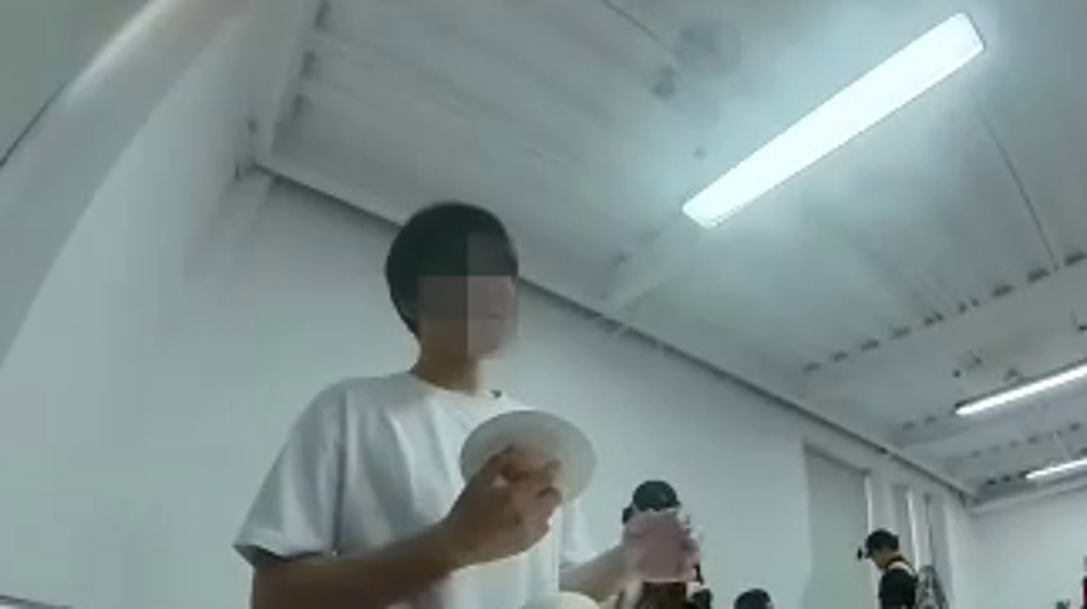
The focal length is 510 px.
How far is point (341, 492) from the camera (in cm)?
59.2
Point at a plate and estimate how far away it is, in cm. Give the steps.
Location: (519, 428)
Edge pixels: (467, 437), (593, 463)
Apparent span = sqrt((593 - 467)^2 + (463 - 437)^2) = 129 px
Actual span ≈ 13.8 cm
Distance = focal length * actual span / apparent span = 510 * 13.8 / 129 = 54.6 cm
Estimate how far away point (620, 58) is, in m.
1.698
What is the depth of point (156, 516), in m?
1.508
